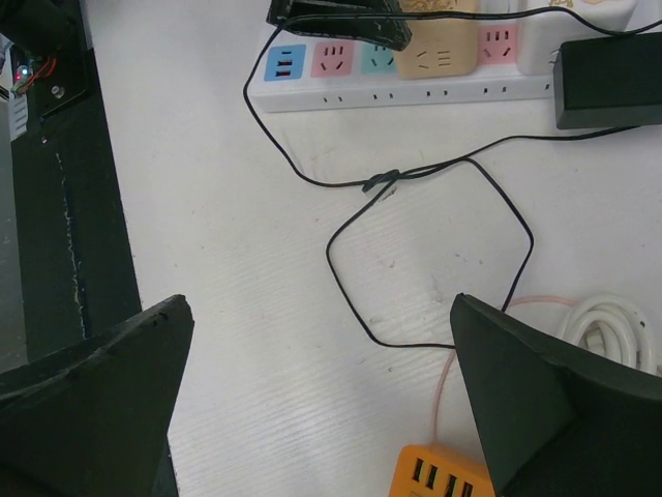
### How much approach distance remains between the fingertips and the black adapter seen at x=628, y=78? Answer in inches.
6.3 inches.

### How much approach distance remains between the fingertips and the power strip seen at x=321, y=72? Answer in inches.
10.2 inches.

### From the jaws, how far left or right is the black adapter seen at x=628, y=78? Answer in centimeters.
17.5 centimeters to the right.

